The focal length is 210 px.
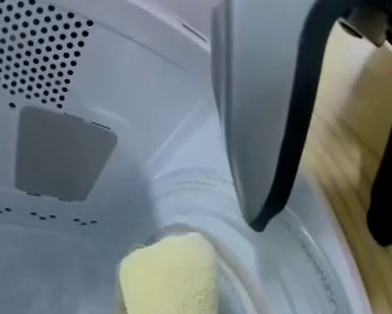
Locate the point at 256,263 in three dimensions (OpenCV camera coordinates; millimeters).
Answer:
(33, 54, 99)

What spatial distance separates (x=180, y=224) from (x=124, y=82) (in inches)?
4.03

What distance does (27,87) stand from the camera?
104 mm

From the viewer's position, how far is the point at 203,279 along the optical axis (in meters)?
0.09

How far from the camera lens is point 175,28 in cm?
10.7

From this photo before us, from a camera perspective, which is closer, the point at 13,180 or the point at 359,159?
the point at 359,159

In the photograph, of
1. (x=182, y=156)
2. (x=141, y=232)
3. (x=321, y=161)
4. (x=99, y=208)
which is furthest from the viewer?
(x=99, y=208)

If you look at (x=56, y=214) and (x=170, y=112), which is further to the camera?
(x=56, y=214)

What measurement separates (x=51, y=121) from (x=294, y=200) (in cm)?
15.0

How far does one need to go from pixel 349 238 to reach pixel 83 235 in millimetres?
283

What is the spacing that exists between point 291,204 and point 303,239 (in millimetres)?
17

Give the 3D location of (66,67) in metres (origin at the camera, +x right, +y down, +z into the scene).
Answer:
(-0.069, -0.053, 0.105)

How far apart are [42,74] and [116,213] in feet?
0.53

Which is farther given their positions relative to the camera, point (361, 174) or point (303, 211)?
point (361, 174)

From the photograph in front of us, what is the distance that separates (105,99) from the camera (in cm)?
12.6

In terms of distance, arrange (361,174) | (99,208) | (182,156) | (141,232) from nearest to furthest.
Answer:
(361,174) → (182,156) → (141,232) → (99,208)

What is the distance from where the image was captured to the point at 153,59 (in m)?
0.12

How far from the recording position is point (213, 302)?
0.279 feet

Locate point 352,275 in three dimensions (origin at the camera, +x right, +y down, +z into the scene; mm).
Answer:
(63, 42, 64)

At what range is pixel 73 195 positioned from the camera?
0.606 ft

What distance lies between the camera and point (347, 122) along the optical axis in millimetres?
130

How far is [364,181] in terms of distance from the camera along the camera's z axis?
109mm

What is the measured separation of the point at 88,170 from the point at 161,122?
0.249ft
